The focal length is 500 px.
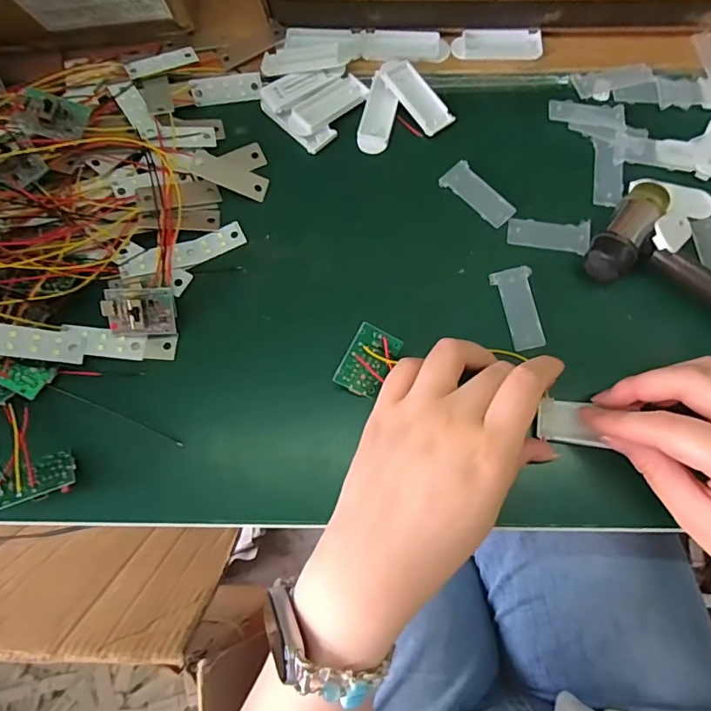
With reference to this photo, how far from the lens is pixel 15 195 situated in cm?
28.6

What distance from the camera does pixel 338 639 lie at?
213 mm

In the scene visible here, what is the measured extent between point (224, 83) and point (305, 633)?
32.2 cm

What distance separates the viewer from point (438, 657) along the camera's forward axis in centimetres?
37.2

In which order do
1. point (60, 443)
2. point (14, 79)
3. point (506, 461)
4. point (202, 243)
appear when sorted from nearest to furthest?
1. point (506, 461)
2. point (60, 443)
3. point (202, 243)
4. point (14, 79)

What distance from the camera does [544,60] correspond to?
330 millimetres

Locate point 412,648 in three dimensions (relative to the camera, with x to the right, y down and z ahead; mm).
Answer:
(43, 221, 374)

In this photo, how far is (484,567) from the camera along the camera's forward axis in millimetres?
403

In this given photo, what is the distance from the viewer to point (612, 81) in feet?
1.055

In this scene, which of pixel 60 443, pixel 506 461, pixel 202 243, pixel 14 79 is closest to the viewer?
pixel 506 461

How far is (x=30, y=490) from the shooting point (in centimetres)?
25.0

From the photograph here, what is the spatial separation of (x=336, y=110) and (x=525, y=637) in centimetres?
39.8

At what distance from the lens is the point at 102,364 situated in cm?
28.3

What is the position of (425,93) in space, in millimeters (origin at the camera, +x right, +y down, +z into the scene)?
(44, -166, 320)

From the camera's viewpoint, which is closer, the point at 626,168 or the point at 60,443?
the point at 60,443

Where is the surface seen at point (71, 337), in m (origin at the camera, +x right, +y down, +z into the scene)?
(-0.153, -0.010, 0.276)

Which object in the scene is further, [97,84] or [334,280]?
[97,84]

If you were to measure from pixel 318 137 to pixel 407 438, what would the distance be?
0.671 ft

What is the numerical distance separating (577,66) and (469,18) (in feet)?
0.254

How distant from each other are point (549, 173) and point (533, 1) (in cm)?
10.7

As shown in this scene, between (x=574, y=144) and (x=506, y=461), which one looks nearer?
(x=506, y=461)

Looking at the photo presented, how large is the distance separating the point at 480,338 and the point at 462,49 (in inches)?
7.83

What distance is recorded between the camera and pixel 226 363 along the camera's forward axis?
0.283m
